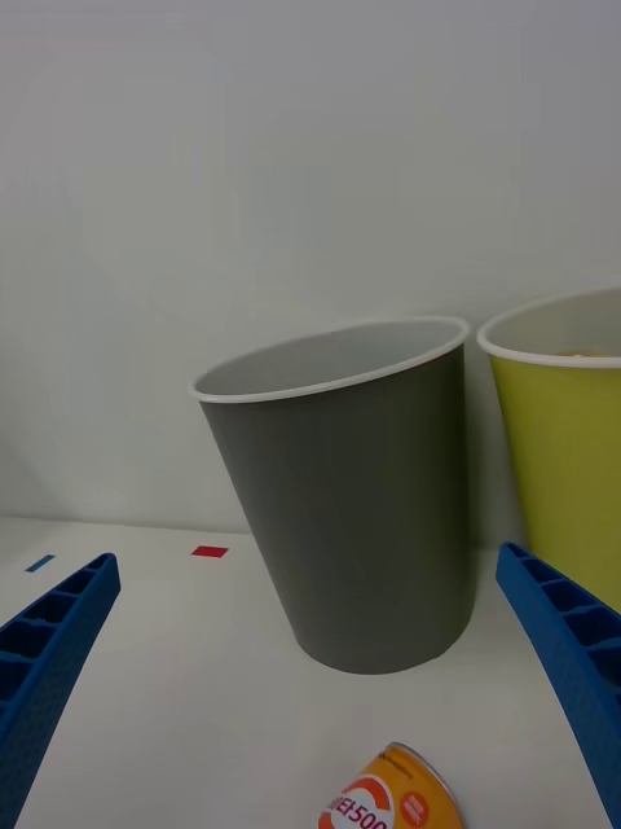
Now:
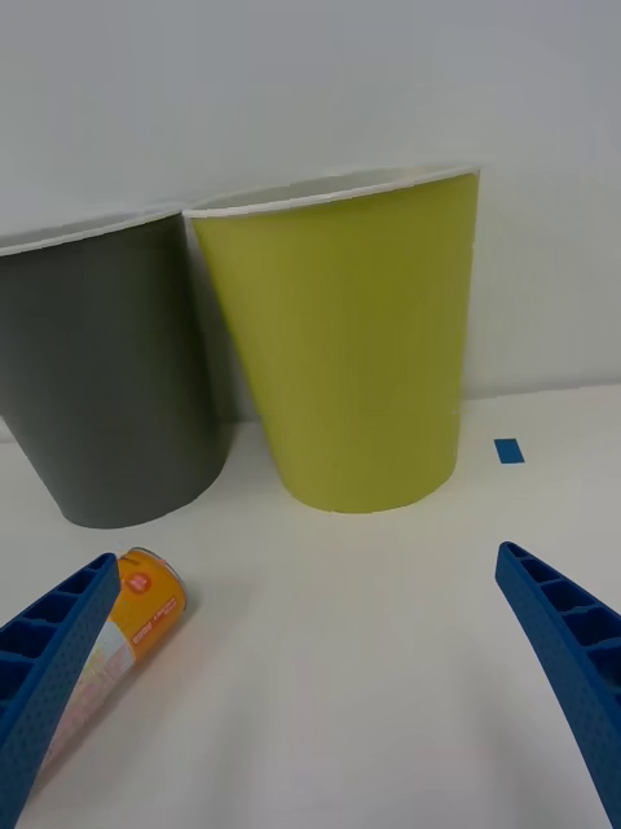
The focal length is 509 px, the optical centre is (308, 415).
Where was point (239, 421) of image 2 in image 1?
[485, 548]
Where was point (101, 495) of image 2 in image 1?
[345, 637]
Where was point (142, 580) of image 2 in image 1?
[419, 807]
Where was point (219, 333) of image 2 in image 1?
[475, 454]
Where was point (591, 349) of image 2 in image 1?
out of view
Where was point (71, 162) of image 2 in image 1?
[338, 278]
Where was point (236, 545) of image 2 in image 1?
[508, 744]
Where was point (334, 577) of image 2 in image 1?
out of view
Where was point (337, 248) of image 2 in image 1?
out of view
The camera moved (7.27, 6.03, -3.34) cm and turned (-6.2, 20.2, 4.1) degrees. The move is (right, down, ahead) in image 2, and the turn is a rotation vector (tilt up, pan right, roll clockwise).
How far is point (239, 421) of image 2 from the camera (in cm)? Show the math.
Match in image 1: (485, 548)
Lens distortion: small
With the camera's turn undone = (485, 548) rotated by (6.2, -20.2, -4.1) degrees = (304, 479)
Shift in x = 304 - 239 = 65 px
Pixels from centre = 304 - 308 = -4 px
Depth = (focal length * move right - pixels from centre * move ahead) / shift = (509 * 7.27 - (-4) * (-3.34)) / 65 = (3700.43 - 13.36) / 65 = 3687.07 / 65 = 56.7 cm
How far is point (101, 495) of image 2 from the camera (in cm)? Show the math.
Match in image 1: (345, 637)
Lens distortion: small
With the camera's turn undone = (345, 637) rotated by (6.2, -20.2, -4.1) degrees = (178, 583)
Shift in y = 583 - 495 = 88 px
Pixels from centre = 583 - 415 = 168 px
Depth = (focal length * move down - pixels from centre * move ahead) / shift = (509 * 6.03 - 168 * (-3.34)) / 88 = (3069.27 - (-561.12)) / 88 = 3630.39 / 88 = 41.3 cm
